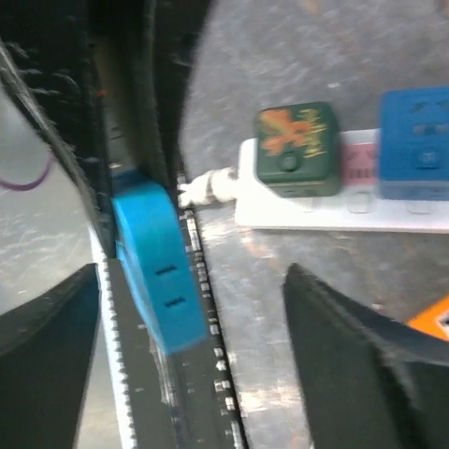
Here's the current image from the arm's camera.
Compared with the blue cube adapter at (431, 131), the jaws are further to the left in the image.
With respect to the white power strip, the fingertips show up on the left side of the frame.
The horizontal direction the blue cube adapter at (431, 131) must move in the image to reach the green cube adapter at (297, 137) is left.
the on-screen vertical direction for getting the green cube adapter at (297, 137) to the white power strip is down
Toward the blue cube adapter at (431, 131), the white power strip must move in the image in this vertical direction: up.
